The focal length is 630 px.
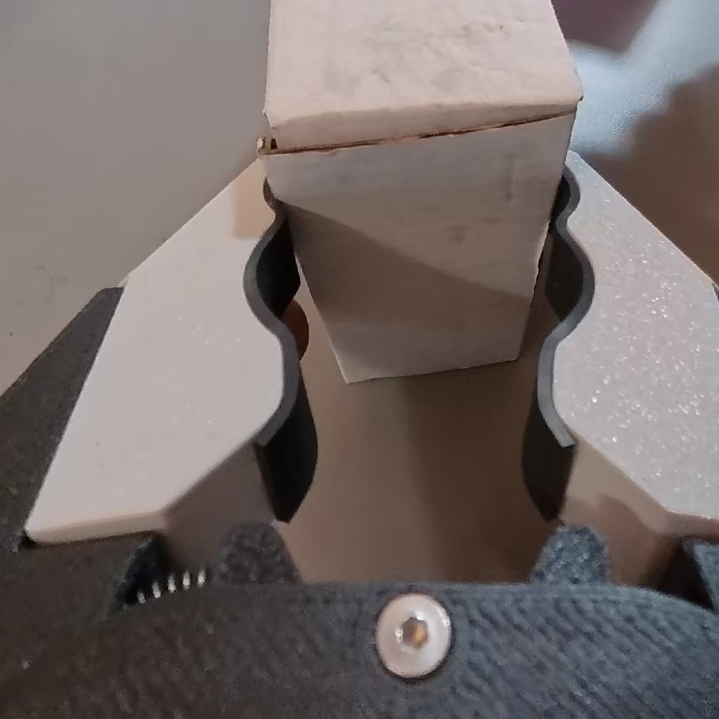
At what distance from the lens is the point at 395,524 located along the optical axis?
0.177 m

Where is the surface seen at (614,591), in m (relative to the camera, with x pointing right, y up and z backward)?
(0.022, -0.019, -0.058)

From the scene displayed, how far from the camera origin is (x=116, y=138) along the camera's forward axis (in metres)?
0.240

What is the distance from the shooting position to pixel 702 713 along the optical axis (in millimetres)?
51

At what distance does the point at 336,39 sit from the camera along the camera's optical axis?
0.099 metres

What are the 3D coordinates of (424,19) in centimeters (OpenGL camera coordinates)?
(1.1, 6.0, -9.9)

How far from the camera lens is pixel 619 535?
71mm

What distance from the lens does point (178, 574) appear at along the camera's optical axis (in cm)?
7.3

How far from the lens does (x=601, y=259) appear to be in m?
0.093

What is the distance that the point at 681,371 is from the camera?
7.7 cm

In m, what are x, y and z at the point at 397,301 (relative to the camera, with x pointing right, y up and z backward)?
(0.009, 0.015, -0.144)

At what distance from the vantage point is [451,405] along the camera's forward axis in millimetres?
186
